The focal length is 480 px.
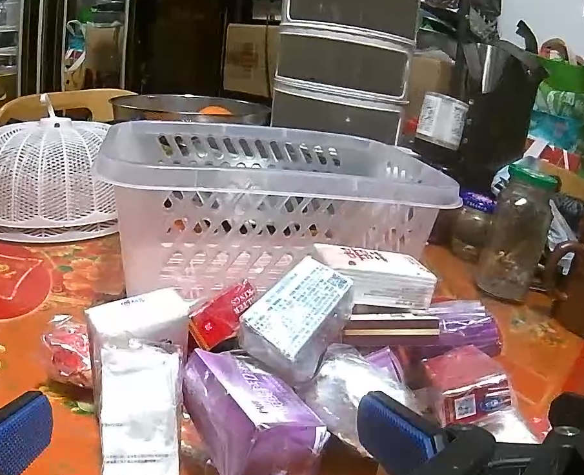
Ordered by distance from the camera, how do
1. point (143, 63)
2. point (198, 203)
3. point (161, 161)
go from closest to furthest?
point (198, 203)
point (161, 161)
point (143, 63)

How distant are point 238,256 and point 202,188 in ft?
0.225

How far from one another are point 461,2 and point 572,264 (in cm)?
84.9

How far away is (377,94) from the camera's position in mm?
746

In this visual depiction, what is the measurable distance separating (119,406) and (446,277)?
0.432 m

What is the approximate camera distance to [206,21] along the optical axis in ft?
4.670

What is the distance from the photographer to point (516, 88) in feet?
2.106

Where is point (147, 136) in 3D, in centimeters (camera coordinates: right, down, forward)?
(-14.1, -10.3, 45.6)

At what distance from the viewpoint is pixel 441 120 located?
0.621m

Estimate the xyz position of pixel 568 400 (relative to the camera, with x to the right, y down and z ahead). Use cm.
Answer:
(12.0, 6.3, 17.0)

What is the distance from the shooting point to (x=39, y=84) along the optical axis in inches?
43.29

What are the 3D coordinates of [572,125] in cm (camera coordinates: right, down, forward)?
(69.1, -28.1, 100.4)

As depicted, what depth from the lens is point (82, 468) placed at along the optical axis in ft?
0.720

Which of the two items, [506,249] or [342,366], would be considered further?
[506,249]

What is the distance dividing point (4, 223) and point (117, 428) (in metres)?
0.345

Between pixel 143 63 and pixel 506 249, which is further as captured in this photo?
pixel 143 63

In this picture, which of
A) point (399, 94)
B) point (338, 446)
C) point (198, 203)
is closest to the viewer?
point (338, 446)

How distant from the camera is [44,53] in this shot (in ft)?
3.517

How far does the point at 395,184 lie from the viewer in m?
0.341

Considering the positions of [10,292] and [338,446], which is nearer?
[338,446]

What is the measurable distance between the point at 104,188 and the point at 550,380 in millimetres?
482

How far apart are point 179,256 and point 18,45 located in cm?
103.3

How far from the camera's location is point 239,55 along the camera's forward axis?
56.70 inches
